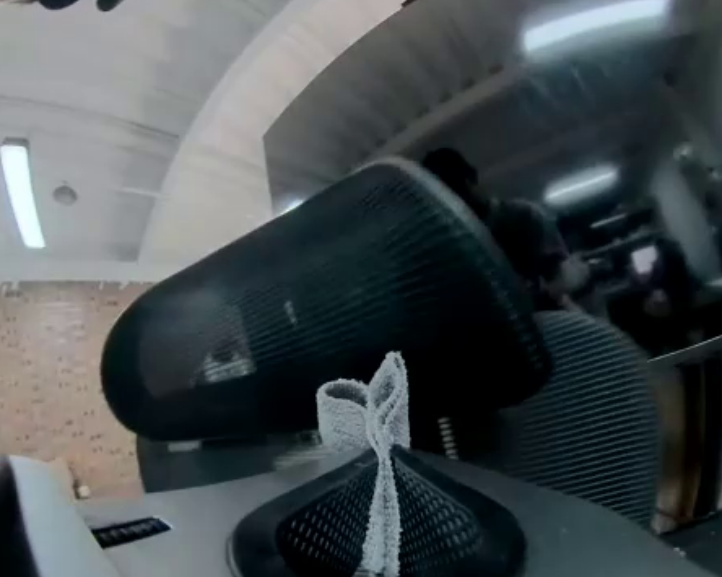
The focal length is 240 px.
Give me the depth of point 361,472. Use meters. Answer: Approximately 0.083 m.
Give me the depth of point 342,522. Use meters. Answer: Approximately 0.065 m.
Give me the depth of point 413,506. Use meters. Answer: Approximately 0.071 m.
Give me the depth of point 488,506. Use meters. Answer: Approximately 0.050 m.
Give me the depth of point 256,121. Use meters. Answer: Approximately 1.676 m.
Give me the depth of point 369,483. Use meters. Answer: Approximately 0.084 m.
